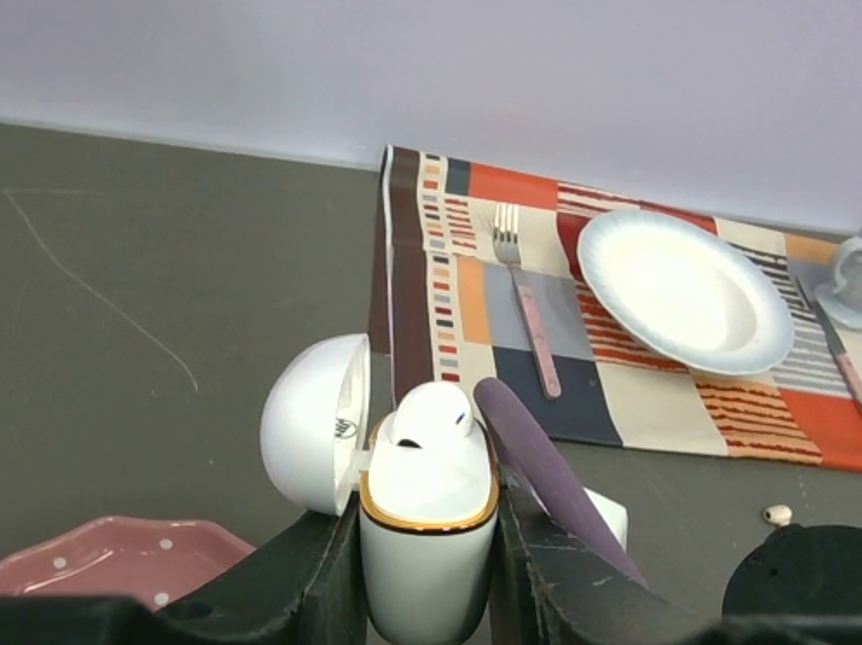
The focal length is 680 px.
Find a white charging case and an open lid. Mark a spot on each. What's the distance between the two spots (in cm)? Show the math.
White charging case: at (424, 535), depth: about 10.2 cm
Open lid: at (312, 422), depth: about 10.4 cm
Gap in the image plane: about 2.4 cm
Depth gap = 10.4 - 10.2 = 0.2 cm
Distance = sqrt(gap in the image plane^2 + depth gap^2) = sqrt(2.4^2 + 0.2^2) = 2.4 cm
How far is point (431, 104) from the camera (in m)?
0.65
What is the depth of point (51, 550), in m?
0.34
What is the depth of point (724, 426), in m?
0.55
